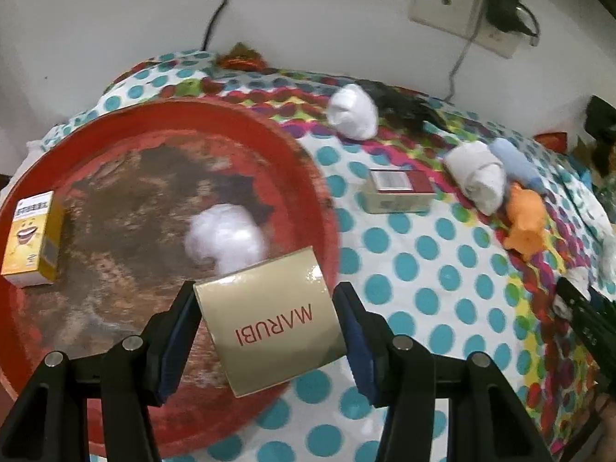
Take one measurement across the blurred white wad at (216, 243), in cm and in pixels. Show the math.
True size ≈ 5.3 cm
Opposite edges: (190, 257), (256, 224)
Size in pixels = √((256 − 190)² + (257 − 224)²) = 74 px
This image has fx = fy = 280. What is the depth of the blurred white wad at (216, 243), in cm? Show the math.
Distance from the camera = focal length × true size / size in pixels = 280 × 5.3 / 74 = 20.1 cm
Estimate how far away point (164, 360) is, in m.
0.068
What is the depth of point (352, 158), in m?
0.277
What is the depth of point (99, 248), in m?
0.218
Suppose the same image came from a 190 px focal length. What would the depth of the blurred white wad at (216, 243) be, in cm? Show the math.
Distance from the camera = focal length × true size / size in pixels = 190 × 5.3 / 74 = 13.6 cm
